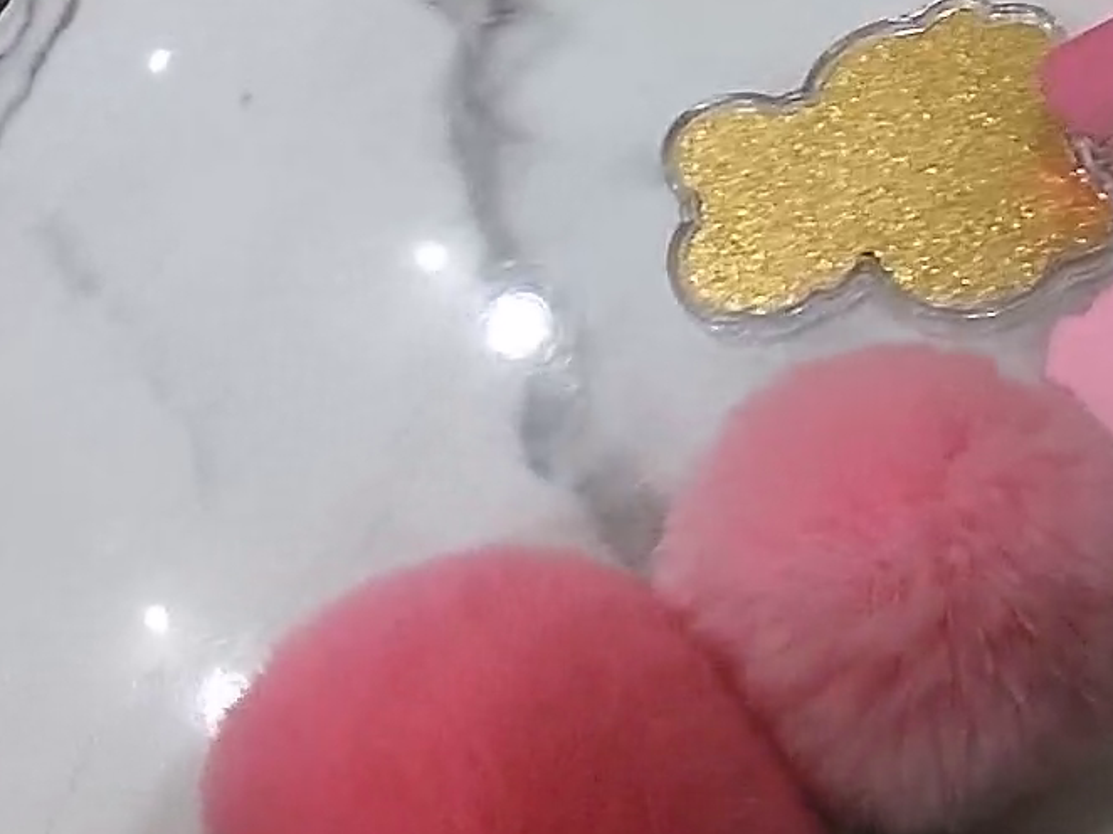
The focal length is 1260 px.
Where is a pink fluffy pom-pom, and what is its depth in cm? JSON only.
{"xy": [918, 552], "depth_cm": 12.5}
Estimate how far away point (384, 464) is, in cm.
19.9
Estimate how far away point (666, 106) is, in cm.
19.1
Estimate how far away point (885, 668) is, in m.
0.124
